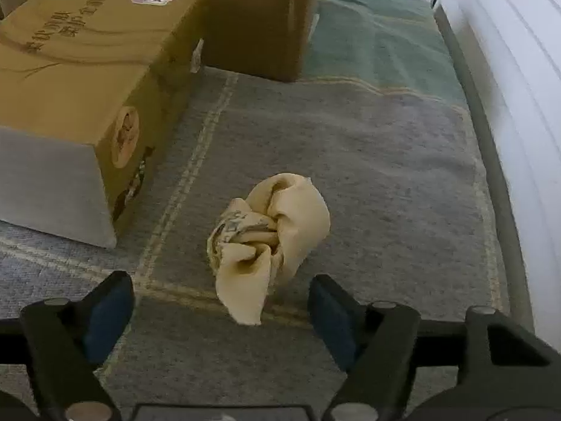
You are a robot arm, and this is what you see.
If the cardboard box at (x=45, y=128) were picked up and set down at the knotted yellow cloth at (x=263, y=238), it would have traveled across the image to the right.
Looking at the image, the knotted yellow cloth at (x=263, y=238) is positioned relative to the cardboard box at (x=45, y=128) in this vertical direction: down.
